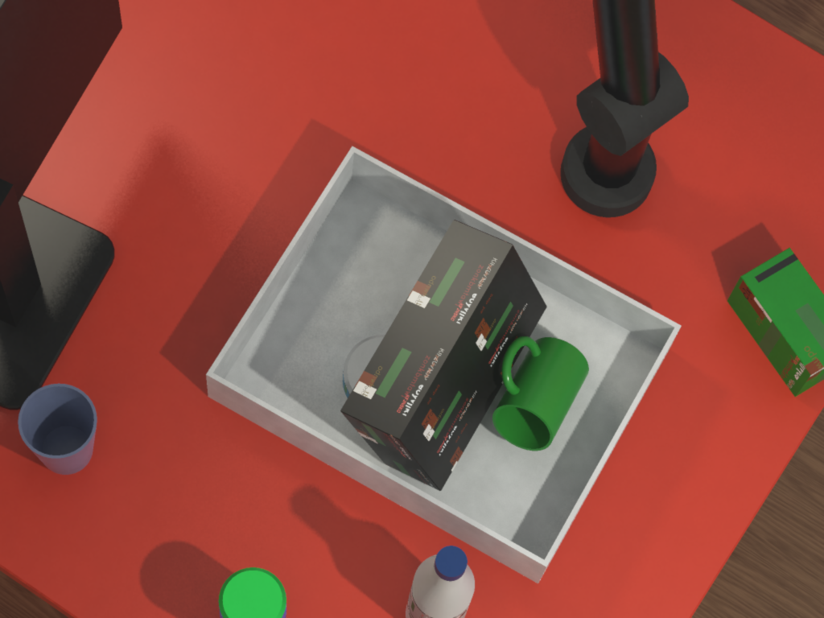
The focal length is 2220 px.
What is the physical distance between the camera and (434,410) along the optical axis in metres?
2.205

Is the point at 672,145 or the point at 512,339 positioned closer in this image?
the point at 512,339

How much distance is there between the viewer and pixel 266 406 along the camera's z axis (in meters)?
2.272

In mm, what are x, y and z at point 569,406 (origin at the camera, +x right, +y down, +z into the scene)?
(164, 102, 2306)

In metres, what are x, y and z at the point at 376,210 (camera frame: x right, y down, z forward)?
(-0.039, -0.108, 2.431)

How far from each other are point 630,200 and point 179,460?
22.21 inches

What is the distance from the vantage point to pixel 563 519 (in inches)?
91.48

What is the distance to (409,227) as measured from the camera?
7.962 feet

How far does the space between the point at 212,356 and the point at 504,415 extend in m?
0.319

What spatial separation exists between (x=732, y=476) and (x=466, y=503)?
11.28 inches

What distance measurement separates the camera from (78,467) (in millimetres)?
2294

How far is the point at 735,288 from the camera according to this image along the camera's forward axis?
93.77 inches

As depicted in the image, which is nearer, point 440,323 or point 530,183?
point 440,323

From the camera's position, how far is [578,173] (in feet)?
7.958

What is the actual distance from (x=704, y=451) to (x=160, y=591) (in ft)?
1.945

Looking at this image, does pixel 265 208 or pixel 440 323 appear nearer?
pixel 440 323

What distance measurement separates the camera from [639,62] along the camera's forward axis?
218.9 cm
